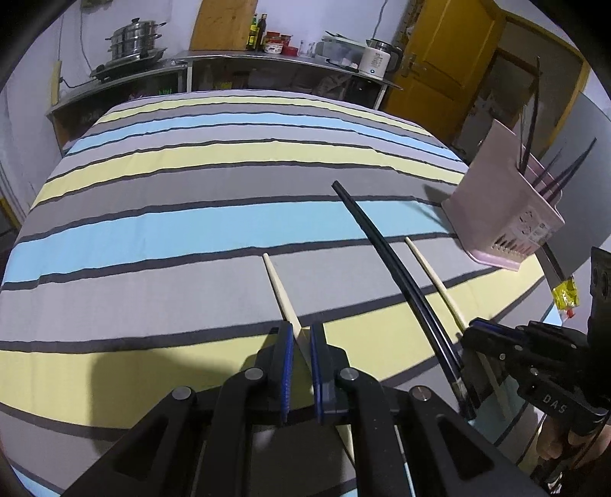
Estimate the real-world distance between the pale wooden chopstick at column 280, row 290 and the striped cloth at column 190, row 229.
About 3.1 inches
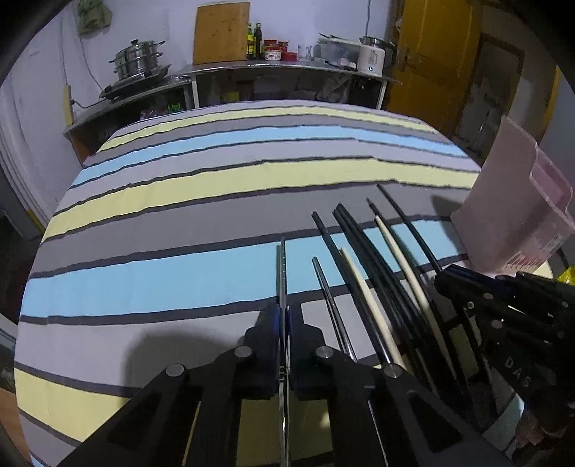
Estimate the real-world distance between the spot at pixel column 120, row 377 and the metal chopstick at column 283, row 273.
About 5.3 inches
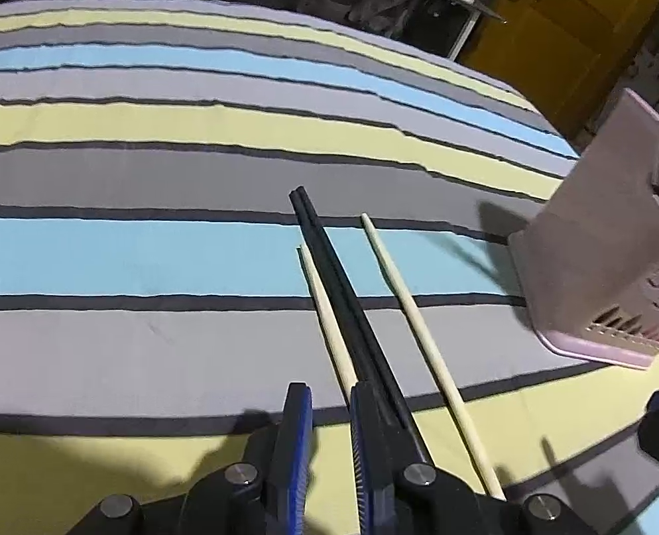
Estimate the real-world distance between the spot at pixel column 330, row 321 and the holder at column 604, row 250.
About 6.0 inches
